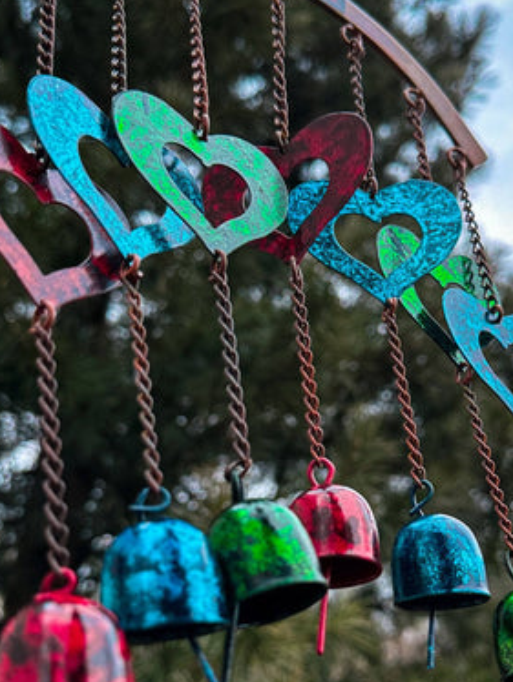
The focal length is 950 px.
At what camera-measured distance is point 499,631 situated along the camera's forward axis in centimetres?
106

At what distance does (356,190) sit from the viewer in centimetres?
115

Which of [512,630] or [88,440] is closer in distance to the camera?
[512,630]

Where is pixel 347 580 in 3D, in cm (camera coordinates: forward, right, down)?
(110, 11, 28)

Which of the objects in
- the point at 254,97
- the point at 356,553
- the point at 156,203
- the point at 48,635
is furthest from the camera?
the point at 254,97

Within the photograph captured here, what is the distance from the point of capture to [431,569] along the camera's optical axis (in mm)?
1064

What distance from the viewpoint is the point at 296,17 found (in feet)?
9.43

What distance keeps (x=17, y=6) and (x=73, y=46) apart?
228 mm

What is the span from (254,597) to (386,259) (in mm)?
500

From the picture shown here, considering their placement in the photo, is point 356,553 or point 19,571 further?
point 19,571

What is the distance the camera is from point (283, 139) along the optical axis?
1.21 meters

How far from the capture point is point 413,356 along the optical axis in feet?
10.4

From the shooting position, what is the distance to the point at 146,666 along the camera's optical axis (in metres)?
2.55

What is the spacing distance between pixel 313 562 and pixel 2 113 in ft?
7.62

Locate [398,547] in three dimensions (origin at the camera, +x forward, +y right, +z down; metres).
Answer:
(1.12, 0.17, 0.25)

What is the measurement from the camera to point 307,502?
1055mm

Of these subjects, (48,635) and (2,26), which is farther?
(2,26)

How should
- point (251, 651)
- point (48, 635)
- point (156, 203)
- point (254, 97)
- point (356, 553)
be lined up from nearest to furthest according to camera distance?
point (48, 635) < point (356, 553) < point (251, 651) < point (156, 203) < point (254, 97)

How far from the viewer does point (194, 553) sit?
0.77 m

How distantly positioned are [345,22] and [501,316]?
0.46 meters

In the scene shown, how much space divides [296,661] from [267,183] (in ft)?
5.21

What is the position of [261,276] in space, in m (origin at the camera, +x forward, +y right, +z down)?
(3.08, 0.02, -0.20)

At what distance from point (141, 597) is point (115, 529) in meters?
2.26
